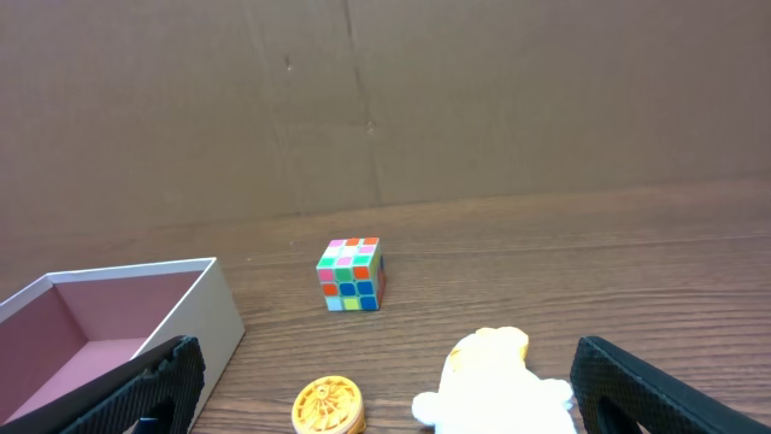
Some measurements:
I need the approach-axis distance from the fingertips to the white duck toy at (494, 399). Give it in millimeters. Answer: 80 millimeters forward.
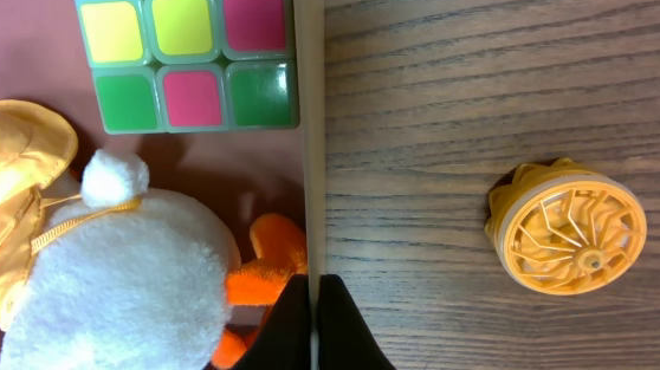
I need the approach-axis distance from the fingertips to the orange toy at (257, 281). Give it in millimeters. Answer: 40 millimeters forward.
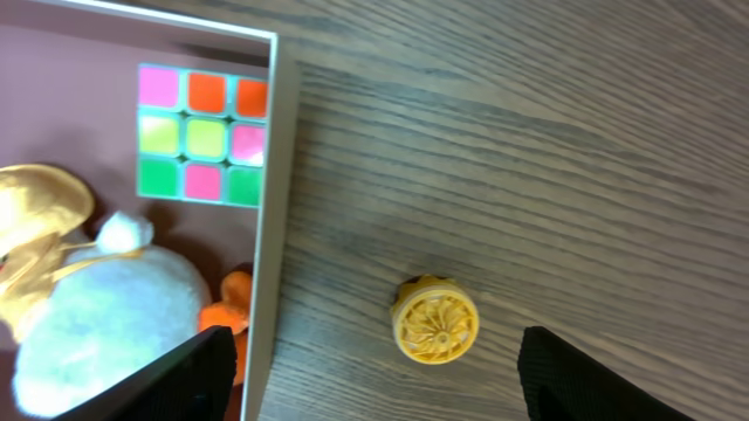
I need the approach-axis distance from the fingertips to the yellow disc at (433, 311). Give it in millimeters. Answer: 107 millimeters forward.
